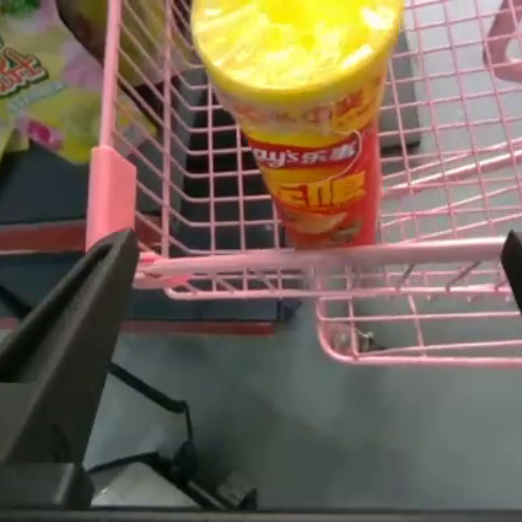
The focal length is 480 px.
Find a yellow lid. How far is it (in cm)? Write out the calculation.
Location: (287, 50)
Endpoints: (199, 51), (389, 51)
Size in pixels = 389 − 199 = 190 px
True size ≈ 5.9 cm
Distance = focal length × true size ÷ size in pixels = 480 × 5.9 ÷ 190 = 14.9 cm
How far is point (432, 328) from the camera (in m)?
0.844
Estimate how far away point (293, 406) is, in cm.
91.0
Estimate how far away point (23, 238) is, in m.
0.565
